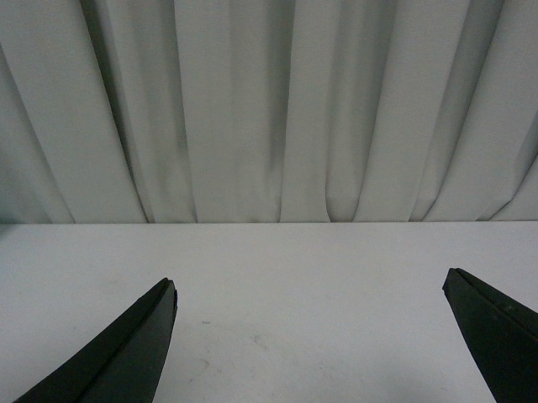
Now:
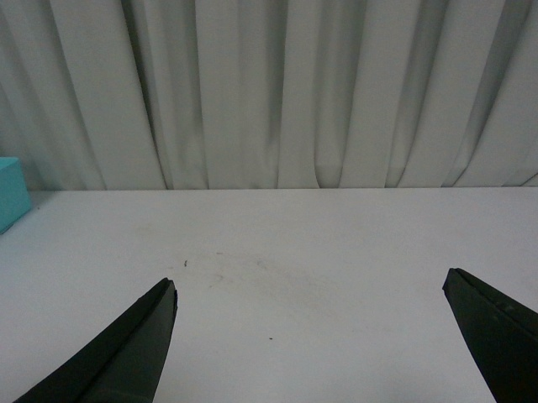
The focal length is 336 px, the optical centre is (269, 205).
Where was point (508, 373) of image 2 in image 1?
on the gripper
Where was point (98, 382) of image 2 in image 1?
on the gripper
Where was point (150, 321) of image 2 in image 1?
on the gripper
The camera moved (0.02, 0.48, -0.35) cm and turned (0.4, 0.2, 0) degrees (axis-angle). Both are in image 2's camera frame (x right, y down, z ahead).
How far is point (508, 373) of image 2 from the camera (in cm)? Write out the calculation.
Same point in image 1: it moves with the camera, so can't triangulate
Estimated depth ≈ 7.7 cm
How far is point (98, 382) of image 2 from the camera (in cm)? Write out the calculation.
Same point in image 1: it moves with the camera, so can't triangulate
Estimated depth ≈ 6.7 cm
